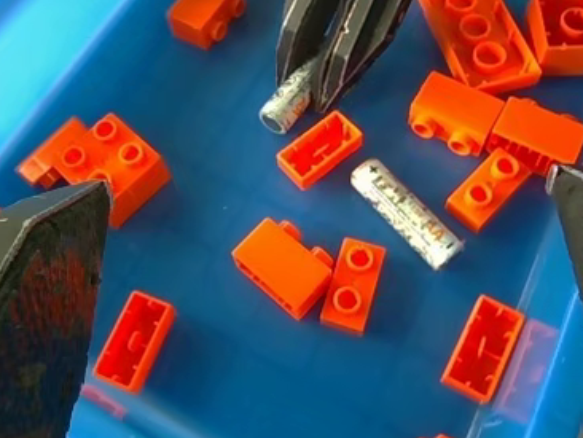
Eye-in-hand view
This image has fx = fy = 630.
proximity winner the spot at pixel x=381, y=381 vs the spot at pixel x=88, y=271 = the spot at pixel x=88, y=271
nearer the camera, the spot at pixel x=148, y=225 or the spot at pixel x=510, y=378 = the spot at pixel x=510, y=378
the spot at pixel x=148, y=225 → the spot at pixel x=145, y=187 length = 1.5 centimeters
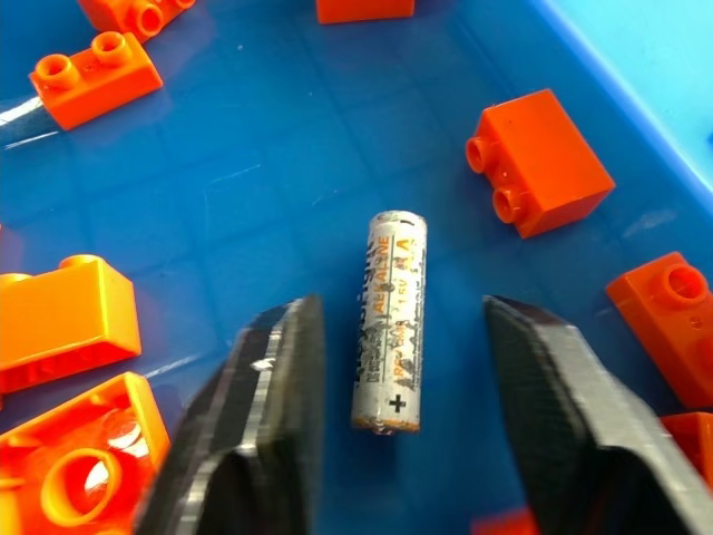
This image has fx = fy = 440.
the spot at pixel x=435, y=297 → the spot at pixel x=455, y=128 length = 5.0 centimeters
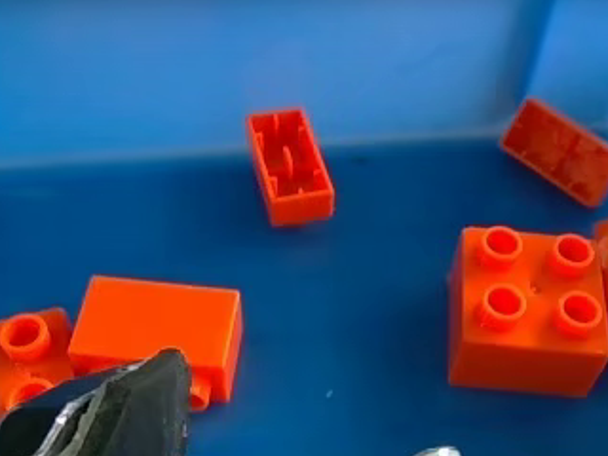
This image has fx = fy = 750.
the spot at pixel x=390, y=335 → the spot at pixel x=538, y=453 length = 4.1 centimeters
